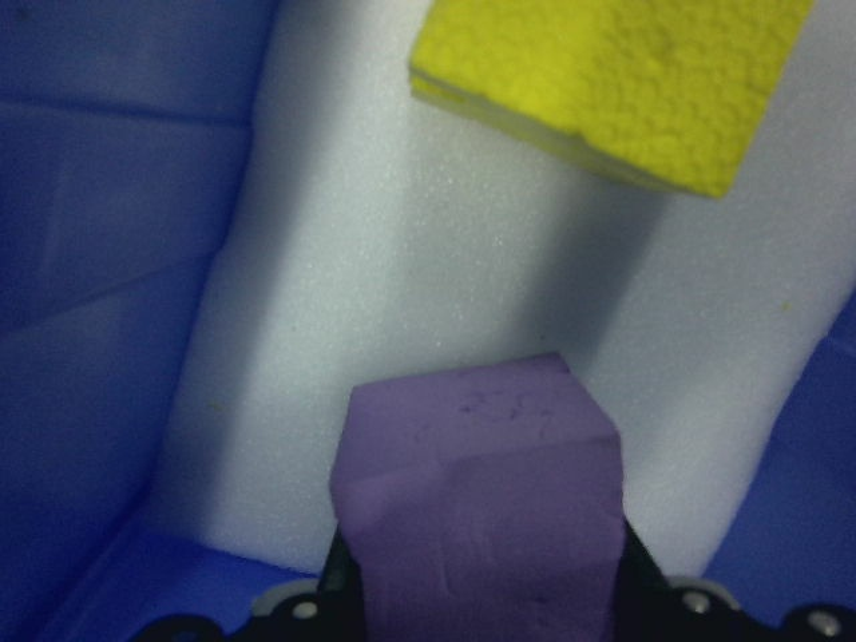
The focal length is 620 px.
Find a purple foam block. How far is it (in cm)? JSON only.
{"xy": [476, 482], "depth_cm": 12.0}
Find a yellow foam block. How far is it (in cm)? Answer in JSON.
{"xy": [649, 92], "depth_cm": 10.1}
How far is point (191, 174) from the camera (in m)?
0.133
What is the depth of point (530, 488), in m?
0.120
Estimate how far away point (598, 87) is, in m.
0.100
